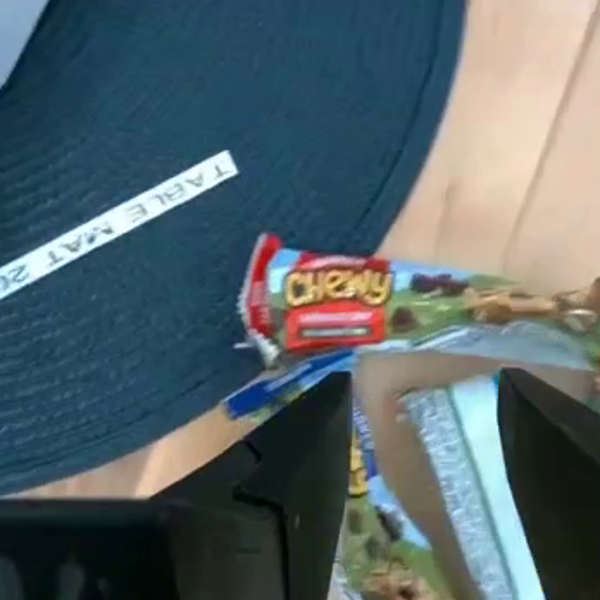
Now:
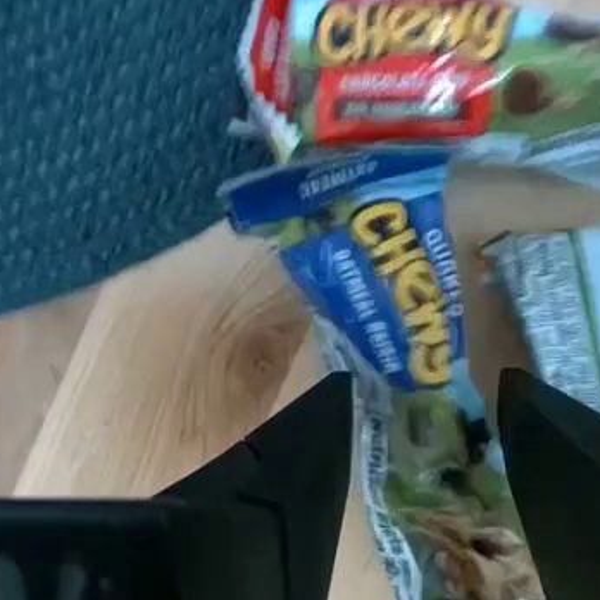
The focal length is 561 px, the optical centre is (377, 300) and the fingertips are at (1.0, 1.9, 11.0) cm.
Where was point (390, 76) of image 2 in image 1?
[328, 313]
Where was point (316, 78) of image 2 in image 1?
[285, 315]
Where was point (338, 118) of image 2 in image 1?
[300, 337]
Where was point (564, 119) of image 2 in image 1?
[428, 329]
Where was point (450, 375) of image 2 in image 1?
[367, 487]
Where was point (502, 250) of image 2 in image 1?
[408, 400]
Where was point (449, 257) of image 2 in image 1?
[360, 414]
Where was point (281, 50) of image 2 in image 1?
[264, 299]
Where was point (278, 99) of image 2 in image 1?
[264, 327]
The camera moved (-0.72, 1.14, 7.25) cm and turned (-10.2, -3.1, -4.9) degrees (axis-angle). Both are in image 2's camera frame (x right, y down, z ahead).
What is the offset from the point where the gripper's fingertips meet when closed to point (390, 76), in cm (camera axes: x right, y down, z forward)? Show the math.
Match in image 1: (328, 313)
Lens distortion: small
Corrected for the turn = (328, 313) rotated by (10.2, 3.1, 4.9) degrees = (361, 210)
Parallax in y = 210 − 76 = 134 px
Pixels from centre = 210 − 300 = -90 px
Depth = (focal length × move down − pixels from centre × move ahead) ÷ parallax = (561 × 1.14 − (-90) × 7.25) ÷ 134 = (639.54 − (-652.5)) ÷ 134 = 1292.04 ÷ 134 = 9.6 cm
Right of the camera = (x − centre x) × depth ÷ focal length = (390 − 377) × 9.6 ÷ 561 = 0.2 cm
Down from the camera = (y − centre y) × depth ÷ focal length = (76 − 300) × 9.6 ÷ 561 = -3.8 cm
Offset = (right, down, depth) − fingertips = (0.2, -3.8, 9.6) − (1.0, 1.9, 11.0) = (-0.8, -5.7, -1.4) cm
Between the fingers? no
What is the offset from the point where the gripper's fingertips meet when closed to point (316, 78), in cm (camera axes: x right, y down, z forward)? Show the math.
Match in image 1: (285, 315)
Lens distortion: small
Corrected for the turn = (285, 315) rotated by (10.2, 3.1, 4.9) degrees = (318, 208)
Parallax in y = 208 − 78 = 130 px
Pixels from centre = 208 − 300 = -92 px
Depth = (focal length × move down − pixels from centre × move ahead) ÷ parallax = (561 × 1.14 − (-92) × 7.25) ÷ 130 = (639.54 − (-667)) ÷ 130 = 1306.54 ÷ 130 = 10.1 cm
Right of the camera = (x − centre x) × depth ÷ focal length = (316 − 377) × 10.1 ÷ 561 = -1.1 cm
Down from the camera = (y − centre y) × depth ÷ focal length = (78 − 300) × 10.1 ÷ 561 = -4.0 cm
Offset = (right, down, depth) − fingertips = (-1.1, -4.0, 10.1) − (1.0, 1.9, 11.0) = (-2.1, -5.9, -0.9) cm
Between the fingers? no
